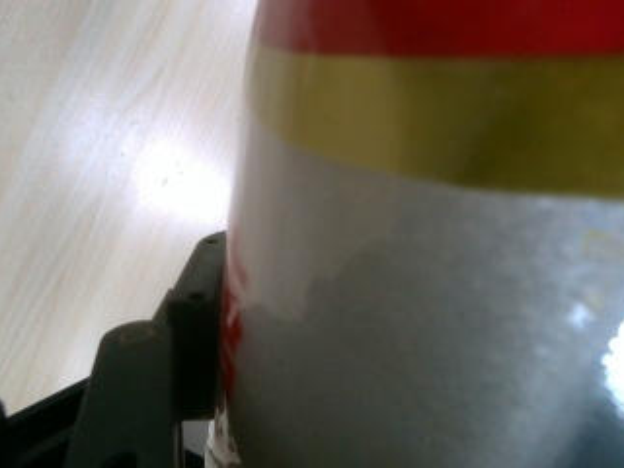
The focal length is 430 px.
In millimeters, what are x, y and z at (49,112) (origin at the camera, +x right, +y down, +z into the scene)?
(-124, -58, 191)

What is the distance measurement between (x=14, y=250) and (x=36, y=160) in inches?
1.80

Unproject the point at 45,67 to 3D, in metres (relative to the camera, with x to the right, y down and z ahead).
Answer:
(-0.120, -0.075, 0.181)

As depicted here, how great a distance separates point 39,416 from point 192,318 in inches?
1.13

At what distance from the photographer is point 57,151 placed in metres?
0.204

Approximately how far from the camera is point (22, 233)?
20.0 centimetres

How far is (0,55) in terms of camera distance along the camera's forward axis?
15.9cm

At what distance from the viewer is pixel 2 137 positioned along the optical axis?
17.3 centimetres

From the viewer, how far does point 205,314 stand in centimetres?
8.1

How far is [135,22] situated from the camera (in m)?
0.214

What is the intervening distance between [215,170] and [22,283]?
0.487 ft

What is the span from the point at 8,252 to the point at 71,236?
1.49 inches

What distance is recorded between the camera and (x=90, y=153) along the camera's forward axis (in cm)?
22.4

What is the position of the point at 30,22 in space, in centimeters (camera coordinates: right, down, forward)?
(-11.7, -8.8, 16.7)

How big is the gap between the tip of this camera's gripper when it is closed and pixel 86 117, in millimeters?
169

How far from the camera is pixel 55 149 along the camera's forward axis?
0.202 meters

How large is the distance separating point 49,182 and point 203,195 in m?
0.118

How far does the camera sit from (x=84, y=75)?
0.204m
